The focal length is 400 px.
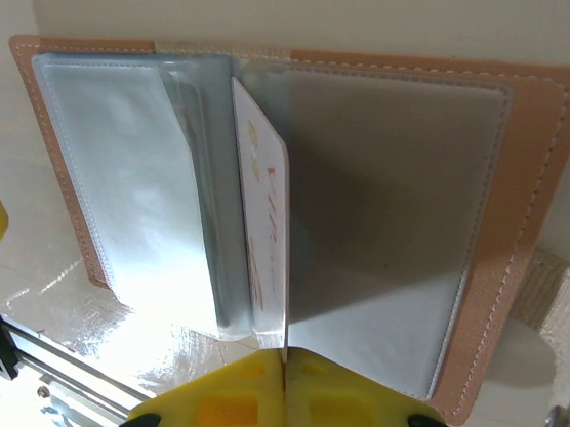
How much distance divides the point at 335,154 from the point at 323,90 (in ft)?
0.051

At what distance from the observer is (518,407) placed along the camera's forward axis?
0.387ft

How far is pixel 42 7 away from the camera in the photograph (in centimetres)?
12.6

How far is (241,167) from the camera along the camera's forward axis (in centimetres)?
10.6

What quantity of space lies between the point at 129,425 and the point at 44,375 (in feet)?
1.011

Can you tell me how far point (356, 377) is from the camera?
7.5cm

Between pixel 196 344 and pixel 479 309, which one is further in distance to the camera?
pixel 196 344

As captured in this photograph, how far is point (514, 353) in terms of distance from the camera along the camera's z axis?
4.34 inches

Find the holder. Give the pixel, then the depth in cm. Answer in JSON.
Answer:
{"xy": [537, 184], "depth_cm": 8.7}

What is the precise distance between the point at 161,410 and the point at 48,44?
125 millimetres

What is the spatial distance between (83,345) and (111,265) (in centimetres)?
11.9

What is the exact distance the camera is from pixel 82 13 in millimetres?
120

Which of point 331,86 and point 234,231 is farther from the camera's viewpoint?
point 234,231

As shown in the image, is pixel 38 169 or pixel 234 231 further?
pixel 38 169

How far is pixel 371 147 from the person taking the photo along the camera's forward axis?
0.098 meters

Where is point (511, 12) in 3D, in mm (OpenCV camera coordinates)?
(42, -37, 76)

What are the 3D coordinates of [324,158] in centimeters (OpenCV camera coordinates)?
(1.0, -1.4, 10.3)

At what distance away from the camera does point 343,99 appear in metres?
0.097
